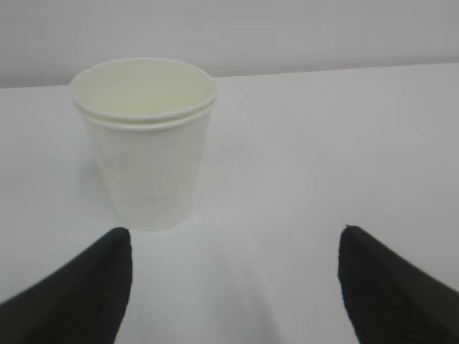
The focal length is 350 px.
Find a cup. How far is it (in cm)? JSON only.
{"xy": [147, 143], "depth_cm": 18.0}
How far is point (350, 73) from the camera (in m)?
0.463
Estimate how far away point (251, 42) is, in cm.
42.7
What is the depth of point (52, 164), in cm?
26.9
